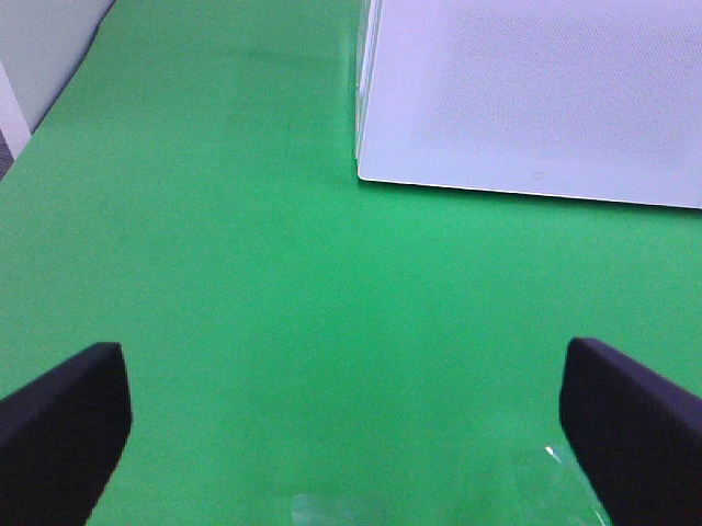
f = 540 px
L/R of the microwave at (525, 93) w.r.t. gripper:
right
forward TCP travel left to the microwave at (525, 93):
349 mm
